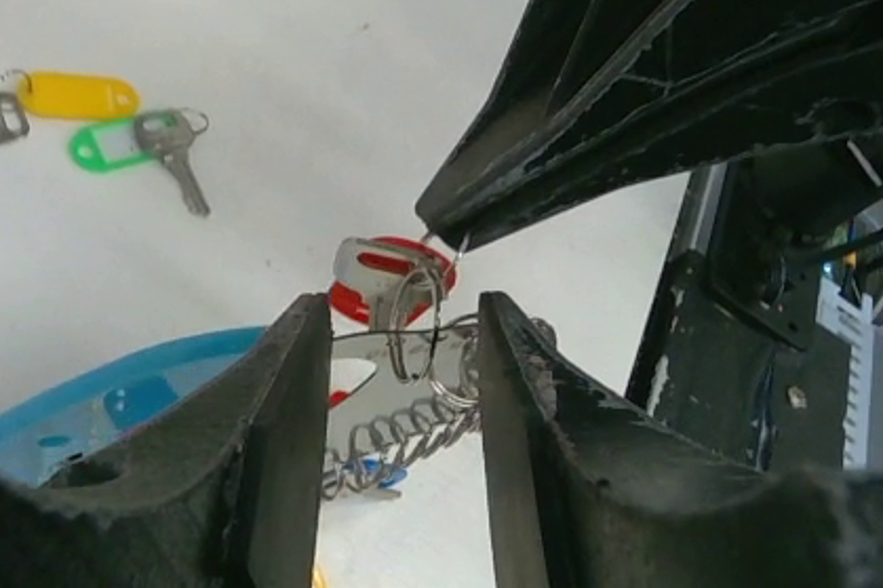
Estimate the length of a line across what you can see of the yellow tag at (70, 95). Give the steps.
True size ~ 4.8 cm
Edge pixels: (17, 92), (139, 101)
Size in pixels = sqrt((139 - 17)**2 + (101 - 92)**2) = 122 px
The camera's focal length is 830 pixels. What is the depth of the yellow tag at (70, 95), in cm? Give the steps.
Depth = focal length * true size / size in pixels = 830 * 4.8 / 122 = 32.7 cm
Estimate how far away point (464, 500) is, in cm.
32.6
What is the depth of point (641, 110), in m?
0.14
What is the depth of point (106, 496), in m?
0.07
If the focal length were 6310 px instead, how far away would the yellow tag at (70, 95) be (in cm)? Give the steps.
Depth = focal length * true size / size in pixels = 6310 * 4.8 / 122 = 248.3 cm
